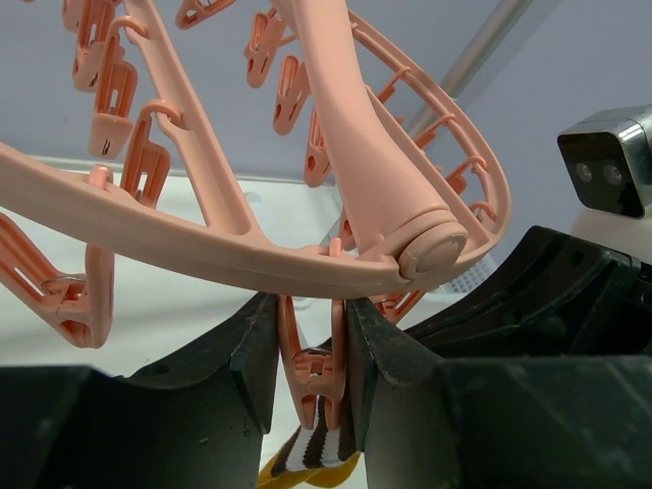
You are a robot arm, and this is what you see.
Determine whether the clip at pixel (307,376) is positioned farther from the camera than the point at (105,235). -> yes
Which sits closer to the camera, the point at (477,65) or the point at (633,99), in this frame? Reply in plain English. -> Measured from the camera, the closer of the point at (477,65) and the point at (633,99) is the point at (477,65).
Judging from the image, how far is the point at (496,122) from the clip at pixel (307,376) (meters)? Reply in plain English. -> The actual distance between the point at (496,122) and the clip at pixel (307,376) is close to 0.767 m.
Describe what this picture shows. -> Black gripper fingers close around a clip on a peach-coloured plastic hanging dryer, with a piece of fabric hanging below and another black robotic part with a camera-like device on the right.
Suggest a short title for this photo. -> Gripper at a peach clothes hanger
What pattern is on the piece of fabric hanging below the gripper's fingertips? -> It has black and white stripes, with yellow beside them.
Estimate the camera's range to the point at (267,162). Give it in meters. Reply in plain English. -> The point at (267,162) lies at roughly 0.709 m from the camera.
